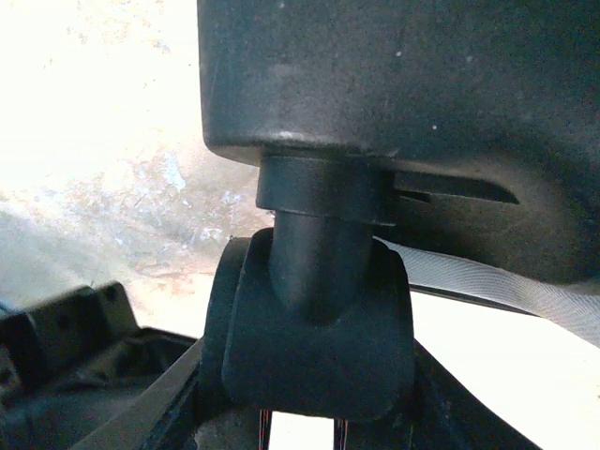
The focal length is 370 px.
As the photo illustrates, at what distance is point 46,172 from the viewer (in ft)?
1.05

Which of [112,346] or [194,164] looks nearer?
[112,346]

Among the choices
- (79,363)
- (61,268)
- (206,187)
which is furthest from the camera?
(61,268)

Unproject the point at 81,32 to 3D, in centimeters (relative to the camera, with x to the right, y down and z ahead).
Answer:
(-18.2, -15.9, 30.3)

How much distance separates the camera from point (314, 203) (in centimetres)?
6.2

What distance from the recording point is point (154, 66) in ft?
0.95

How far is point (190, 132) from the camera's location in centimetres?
28.9

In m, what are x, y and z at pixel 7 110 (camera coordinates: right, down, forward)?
(-0.262, -0.101, 0.325)

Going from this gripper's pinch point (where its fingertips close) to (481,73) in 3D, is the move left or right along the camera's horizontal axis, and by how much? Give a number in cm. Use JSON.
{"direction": "right", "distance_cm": 2.1}

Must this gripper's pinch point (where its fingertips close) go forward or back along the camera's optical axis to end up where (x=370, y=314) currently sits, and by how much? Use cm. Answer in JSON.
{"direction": "back", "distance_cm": 2.4}

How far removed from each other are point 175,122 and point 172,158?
2.9cm

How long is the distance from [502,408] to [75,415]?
265 mm

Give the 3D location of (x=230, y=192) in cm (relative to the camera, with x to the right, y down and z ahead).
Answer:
(-5.4, -2.3, 28.6)

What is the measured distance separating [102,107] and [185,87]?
0.08 meters

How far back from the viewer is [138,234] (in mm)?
306

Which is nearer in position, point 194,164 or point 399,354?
point 399,354

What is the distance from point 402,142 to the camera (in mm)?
50

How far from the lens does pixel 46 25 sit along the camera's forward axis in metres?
0.31

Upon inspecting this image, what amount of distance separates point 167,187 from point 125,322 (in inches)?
5.65

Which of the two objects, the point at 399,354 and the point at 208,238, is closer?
the point at 399,354

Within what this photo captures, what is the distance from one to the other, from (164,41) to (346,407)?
305 millimetres

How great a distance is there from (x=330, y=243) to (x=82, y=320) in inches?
5.87

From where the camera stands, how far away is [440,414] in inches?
2.30

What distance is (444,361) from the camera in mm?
262

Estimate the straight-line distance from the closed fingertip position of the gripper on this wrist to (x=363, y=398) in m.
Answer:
0.03

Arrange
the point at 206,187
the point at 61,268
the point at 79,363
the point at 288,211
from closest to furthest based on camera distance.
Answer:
the point at 288,211 < the point at 79,363 < the point at 206,187 < the point at 61,268

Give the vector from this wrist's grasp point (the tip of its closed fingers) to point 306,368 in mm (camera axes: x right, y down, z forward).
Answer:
(0, -6, -29)
